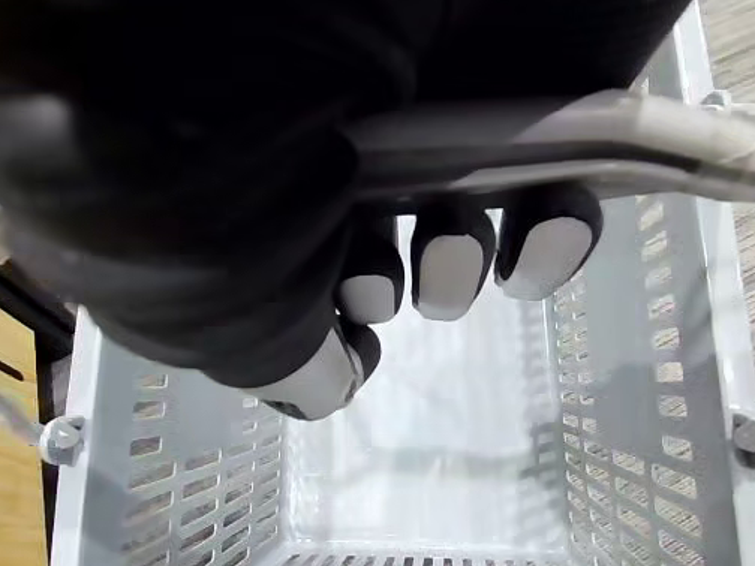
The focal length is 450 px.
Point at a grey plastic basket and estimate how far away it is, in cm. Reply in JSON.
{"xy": [532, 476], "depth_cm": 32.3}
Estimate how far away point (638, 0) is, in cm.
5.2
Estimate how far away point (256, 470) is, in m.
0.30
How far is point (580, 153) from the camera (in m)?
0.07
